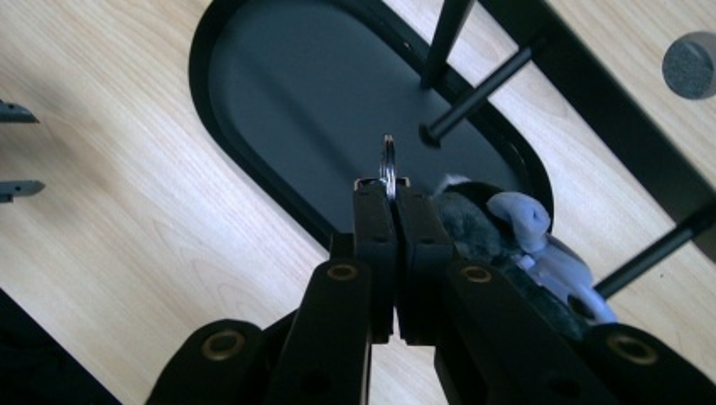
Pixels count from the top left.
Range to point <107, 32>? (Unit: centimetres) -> Roughly 29.5 centimetres.
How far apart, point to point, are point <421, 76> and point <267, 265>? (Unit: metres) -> My estimate is 0.192 metres.
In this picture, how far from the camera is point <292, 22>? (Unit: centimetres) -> It's 28.3 centimetres away.
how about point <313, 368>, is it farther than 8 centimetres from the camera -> no
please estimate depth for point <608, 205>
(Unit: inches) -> Approximately 11.1 inches.
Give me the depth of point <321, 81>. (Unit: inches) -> The depth is 11.2 inches.
